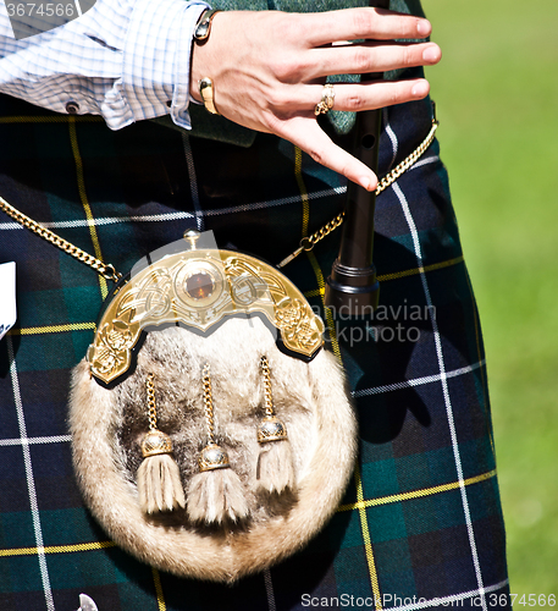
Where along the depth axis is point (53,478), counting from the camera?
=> It's 0.775 m away.
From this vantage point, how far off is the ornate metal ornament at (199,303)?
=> It's roughly 0.750 m from the lens.
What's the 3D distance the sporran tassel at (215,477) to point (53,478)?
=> Somewhere around 0.125 m.
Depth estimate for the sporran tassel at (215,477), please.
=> 0.738 m.
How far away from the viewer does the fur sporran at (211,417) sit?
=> I'd say 0.754 m.
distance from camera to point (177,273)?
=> Approximately 0.746 m.
